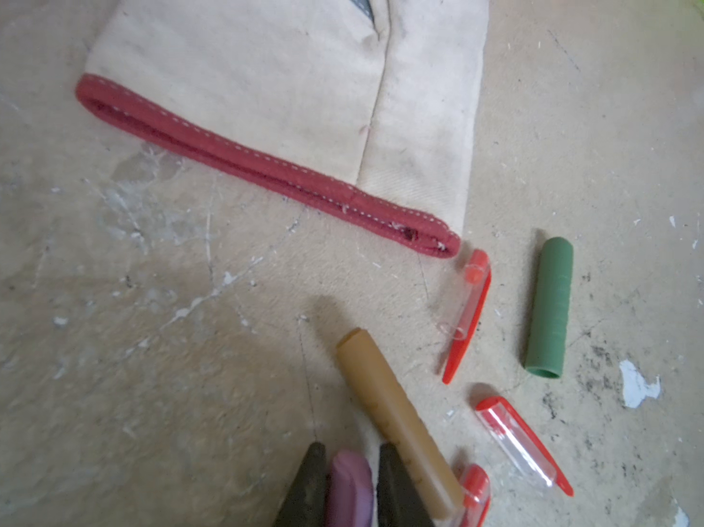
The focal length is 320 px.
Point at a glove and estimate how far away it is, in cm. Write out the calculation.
Pixel: (292, 98)
Endpoints: (77, 82), (473, 130)
Size in the image = √((473 − 77)² + (130 − 82)²) = 399 px
Real size ≈ 13.6 cm
Depth = focal length × real size ÷ size in the image = 320 × 13.6 ÷ 399 = 10.9 cm
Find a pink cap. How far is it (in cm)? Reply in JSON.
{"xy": [349, 506], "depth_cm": 8.1}
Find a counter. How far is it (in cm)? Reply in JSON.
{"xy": [43, 346], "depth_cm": 8.2}
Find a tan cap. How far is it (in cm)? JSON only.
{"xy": [395, 420], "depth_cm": 9.5}
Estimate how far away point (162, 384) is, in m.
0.09
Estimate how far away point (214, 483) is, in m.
0.09
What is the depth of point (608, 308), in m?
0.16
